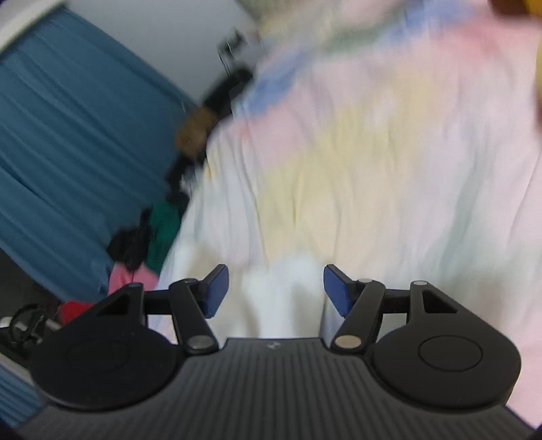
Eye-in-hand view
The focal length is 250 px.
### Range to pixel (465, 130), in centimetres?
The distance between the lens and pixel (465, 130) is 20.8 cm.

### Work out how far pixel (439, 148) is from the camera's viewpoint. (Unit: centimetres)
The depth of pixel (439, 148) is 22.7 cm.

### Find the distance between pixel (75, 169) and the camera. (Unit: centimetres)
Looking through the camera, pixel (75, 169) is about 116.8 cm away.

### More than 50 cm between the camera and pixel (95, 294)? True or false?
True

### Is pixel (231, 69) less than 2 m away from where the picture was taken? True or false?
True

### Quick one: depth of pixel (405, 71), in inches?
The depth of pixel (405, 71) is 12.1 in.

